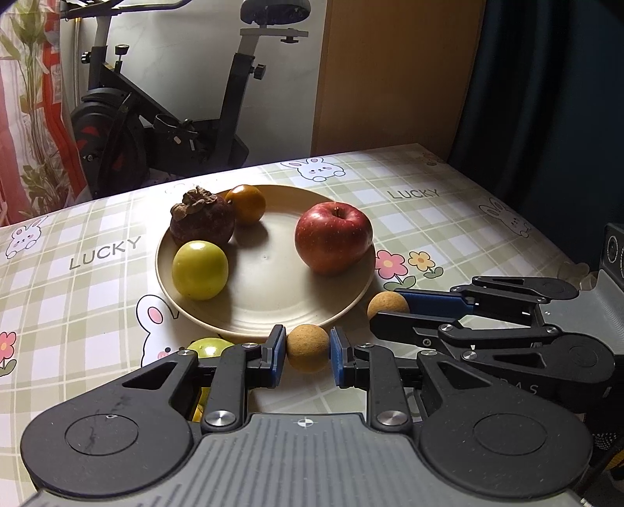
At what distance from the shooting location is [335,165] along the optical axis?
0.43 metres

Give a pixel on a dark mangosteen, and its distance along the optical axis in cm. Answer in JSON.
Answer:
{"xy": [202, 220], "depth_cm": 23.4}

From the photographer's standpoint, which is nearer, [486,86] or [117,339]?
[117,339]

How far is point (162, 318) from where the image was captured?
0.714 ft

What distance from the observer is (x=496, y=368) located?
100 mm

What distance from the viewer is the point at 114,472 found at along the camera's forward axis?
0.113ft

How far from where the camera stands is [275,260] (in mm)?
271

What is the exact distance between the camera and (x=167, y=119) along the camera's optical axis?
2.322 feet

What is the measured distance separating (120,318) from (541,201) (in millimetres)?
623

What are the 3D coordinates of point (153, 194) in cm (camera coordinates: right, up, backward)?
(-20.8, 9.5, -35.3)

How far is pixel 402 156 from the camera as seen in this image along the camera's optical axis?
50.0cm

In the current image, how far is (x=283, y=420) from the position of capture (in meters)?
0.06

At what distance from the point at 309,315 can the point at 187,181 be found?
27.8 cm

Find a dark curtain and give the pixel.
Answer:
(546,98)

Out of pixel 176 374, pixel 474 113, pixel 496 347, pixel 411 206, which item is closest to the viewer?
pixel 176 374

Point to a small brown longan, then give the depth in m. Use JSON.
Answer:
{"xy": [307, 348], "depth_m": 0.145}

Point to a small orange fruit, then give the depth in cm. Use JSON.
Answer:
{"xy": [246, 204], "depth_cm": 27.9}

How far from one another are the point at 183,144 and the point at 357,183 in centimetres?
58.1

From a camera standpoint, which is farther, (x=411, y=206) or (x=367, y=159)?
(x=367, y=159)

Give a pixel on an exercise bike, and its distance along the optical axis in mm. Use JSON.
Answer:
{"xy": [156, 129], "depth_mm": 684}

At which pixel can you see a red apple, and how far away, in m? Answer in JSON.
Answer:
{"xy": [332, 237], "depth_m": 0.221}

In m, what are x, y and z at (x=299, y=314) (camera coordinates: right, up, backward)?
(-0.005, -0.041, -0.230)

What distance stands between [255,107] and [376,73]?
0.79 m
